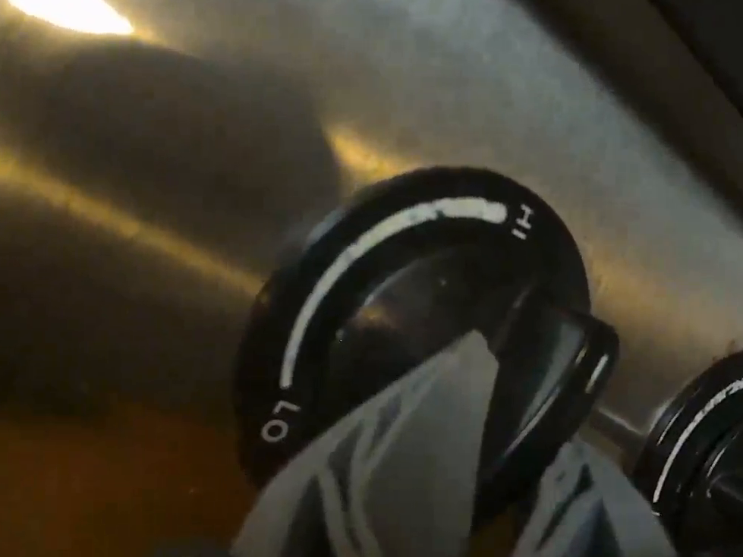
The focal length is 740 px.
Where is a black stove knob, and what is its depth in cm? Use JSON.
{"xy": [433, 257], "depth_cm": 11.6}
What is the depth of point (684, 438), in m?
0.168
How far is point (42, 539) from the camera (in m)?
0.099
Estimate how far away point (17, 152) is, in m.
0.088
